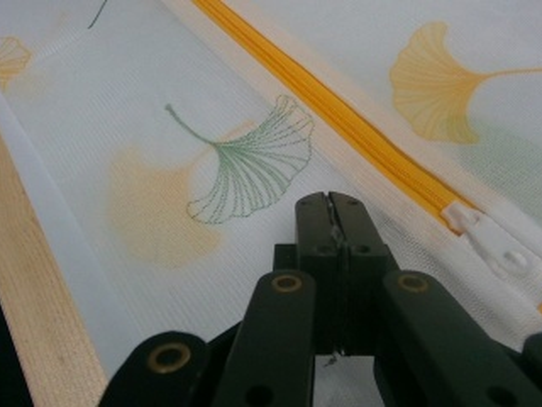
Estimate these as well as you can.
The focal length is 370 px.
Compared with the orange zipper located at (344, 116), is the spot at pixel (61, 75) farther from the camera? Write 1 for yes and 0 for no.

1

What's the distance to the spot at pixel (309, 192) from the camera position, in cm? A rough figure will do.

12 cm

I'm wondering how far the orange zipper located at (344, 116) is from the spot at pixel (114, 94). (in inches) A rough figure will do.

4 in

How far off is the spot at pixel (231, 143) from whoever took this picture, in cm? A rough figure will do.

13 cm

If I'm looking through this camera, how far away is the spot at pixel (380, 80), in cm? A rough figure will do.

13 cm

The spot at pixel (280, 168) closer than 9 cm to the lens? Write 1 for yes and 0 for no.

0

